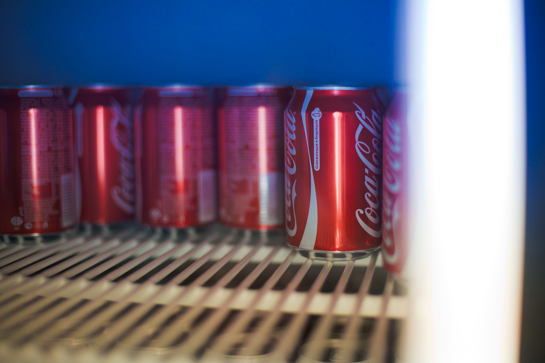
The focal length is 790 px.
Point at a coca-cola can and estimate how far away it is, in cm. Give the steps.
Pixel: (395, 185)
Edge pixels: (395, 273), (396, 90)
Size in pixels = √((396 − 395)² + (273 − 90)²) = 183 px
Physical size ≈ 11.2 cm
Depth = focal length × physical size ÷ size in pixels = 790 × 11.2 ÷ 183 = 48.3 cm
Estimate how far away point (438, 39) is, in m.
0.351
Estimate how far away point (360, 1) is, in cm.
62.4
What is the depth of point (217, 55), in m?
0.670
